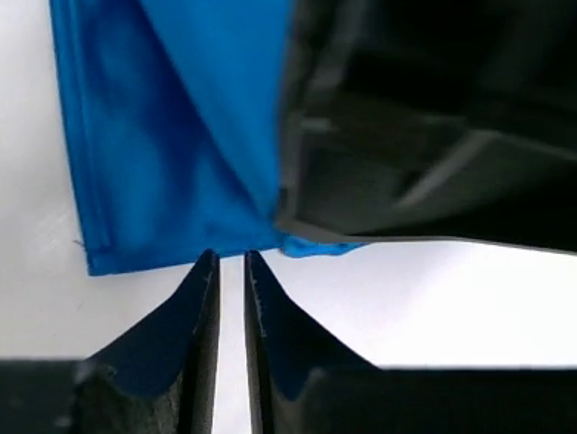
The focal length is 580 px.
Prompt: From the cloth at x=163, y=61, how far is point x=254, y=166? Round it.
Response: 5cm

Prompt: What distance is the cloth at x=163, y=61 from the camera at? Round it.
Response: 18cm

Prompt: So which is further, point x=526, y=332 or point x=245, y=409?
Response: point x=526, y=332

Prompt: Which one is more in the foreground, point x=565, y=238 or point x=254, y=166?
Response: point x=565, y=238

